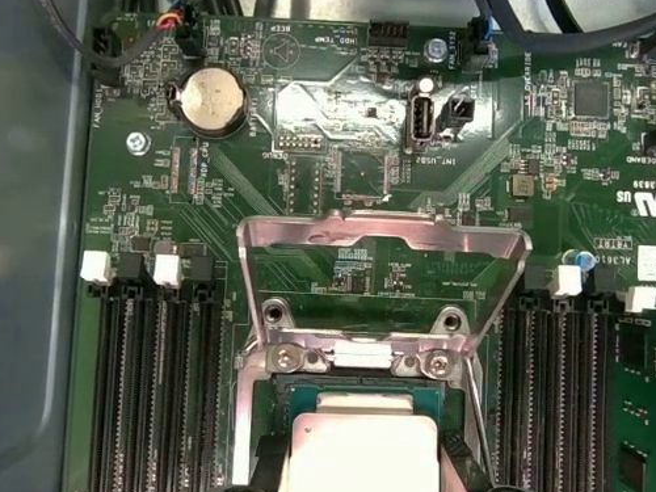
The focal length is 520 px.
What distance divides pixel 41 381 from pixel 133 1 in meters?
0.131

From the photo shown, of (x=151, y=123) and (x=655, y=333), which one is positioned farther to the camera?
(x=151, y=123)

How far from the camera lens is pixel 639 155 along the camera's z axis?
167 mm

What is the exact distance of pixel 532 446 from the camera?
159 millimetres

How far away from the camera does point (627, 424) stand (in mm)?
147

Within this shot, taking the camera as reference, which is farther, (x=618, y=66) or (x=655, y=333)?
(x=618, y=66)

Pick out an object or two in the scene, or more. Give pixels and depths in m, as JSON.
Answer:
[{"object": "green motherboard", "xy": [310, 171], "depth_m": 0.166}]

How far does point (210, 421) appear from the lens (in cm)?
15.9

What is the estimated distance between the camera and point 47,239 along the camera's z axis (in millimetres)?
151

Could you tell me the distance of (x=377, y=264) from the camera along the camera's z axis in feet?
0.540

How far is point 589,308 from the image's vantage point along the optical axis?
151mm

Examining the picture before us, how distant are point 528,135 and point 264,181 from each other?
8.7 cm

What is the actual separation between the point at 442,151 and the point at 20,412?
14.4cm

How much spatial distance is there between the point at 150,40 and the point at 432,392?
0.440ft

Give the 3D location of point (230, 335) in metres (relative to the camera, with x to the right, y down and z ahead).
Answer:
(-0.030, 0.028, 0.162)

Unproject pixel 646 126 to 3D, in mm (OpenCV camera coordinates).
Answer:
(104, -39, 168)

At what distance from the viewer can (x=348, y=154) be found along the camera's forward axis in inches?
6.57
